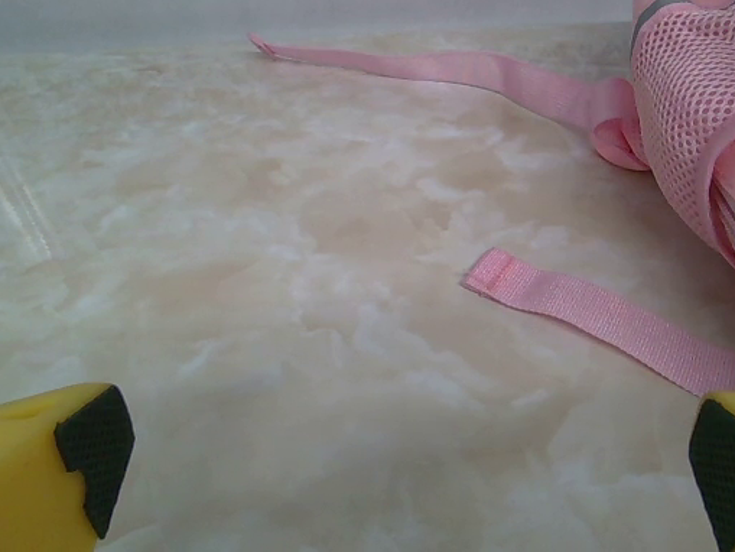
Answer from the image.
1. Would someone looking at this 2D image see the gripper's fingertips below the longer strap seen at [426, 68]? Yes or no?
Yes.
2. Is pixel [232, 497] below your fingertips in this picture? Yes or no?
Yes.
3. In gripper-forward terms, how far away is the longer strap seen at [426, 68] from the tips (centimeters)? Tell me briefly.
The longer strap seen at [426, 68] is 31.8 cm ahead.
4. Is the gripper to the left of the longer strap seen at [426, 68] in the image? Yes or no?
Yes.
